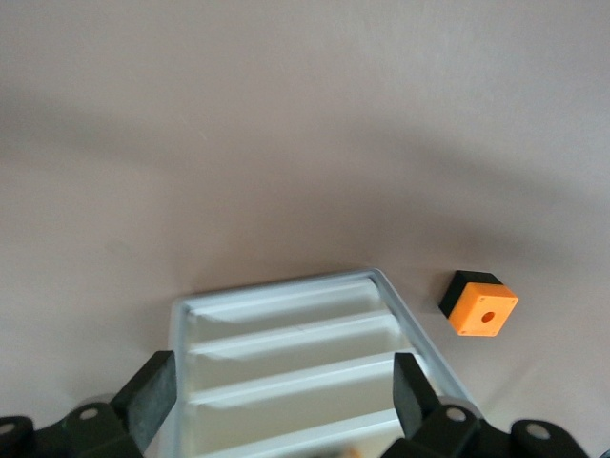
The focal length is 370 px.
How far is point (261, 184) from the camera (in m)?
0.439
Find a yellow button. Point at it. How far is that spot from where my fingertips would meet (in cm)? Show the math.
Where the fingertips would meet: pixel (284, 372), depth ≈ 16.4 cm
Yellow button: pixel (481, 310), depth ≈ 53.8 cm
Ahead = object depth − fingertip depth = 53.8 − 16.4 = 37.4 cm
Right of the fingertips ≈ 26.5 cm
Down from the fingertips ≈ 5.1 cm
Straight-line distance = √(ahead² + right² + down²) = √(37.4² + 26.5² + 5.1²) = 46.1 cm
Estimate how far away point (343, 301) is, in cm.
52.4
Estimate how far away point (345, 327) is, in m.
0.457
